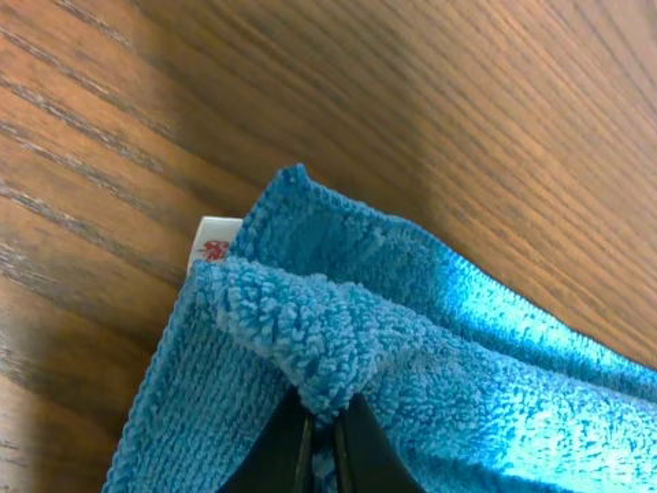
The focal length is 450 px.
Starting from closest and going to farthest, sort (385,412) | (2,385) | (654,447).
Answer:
(2,385), (385,412), (654,447)

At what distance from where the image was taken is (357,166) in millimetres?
129

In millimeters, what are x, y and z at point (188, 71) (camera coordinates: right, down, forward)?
(-34, -42, 106)

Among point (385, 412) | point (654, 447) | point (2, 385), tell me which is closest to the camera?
point (2, 385)

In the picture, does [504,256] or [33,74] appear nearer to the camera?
[33,74]

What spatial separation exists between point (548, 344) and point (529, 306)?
0.02 metres

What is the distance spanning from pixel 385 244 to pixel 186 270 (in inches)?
2.11

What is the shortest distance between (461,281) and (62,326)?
0.11 m

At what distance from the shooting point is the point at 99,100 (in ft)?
0.32

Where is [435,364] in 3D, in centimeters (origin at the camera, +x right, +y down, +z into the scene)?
(2.9, 3.2, 12.2)

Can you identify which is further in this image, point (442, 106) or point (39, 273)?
point (442, 106)

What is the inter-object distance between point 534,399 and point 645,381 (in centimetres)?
9.4

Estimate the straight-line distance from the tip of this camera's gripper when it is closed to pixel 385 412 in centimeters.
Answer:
2.8

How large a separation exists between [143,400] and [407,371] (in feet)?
0.21

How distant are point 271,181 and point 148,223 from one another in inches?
1.26

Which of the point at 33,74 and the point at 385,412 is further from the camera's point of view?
the point at 385,412

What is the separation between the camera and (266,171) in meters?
0.12

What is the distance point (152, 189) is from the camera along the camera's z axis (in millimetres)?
102

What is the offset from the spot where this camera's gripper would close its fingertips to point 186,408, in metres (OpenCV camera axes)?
(-0.028, 0.001, 0.000)

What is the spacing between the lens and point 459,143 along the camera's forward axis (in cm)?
14.9

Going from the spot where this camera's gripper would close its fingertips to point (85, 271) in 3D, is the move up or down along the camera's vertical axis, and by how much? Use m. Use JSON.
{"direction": "up", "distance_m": 0.028}

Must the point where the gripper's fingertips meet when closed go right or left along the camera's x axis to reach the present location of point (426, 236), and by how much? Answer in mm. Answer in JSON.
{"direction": "right", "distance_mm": 31}

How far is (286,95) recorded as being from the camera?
0.12 m

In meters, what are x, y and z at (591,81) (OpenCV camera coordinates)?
(0.110, -0.069, 0.186)

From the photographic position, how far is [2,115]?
0.288 ft

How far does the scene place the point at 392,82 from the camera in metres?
0.14

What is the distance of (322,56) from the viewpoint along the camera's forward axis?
12.4 cm
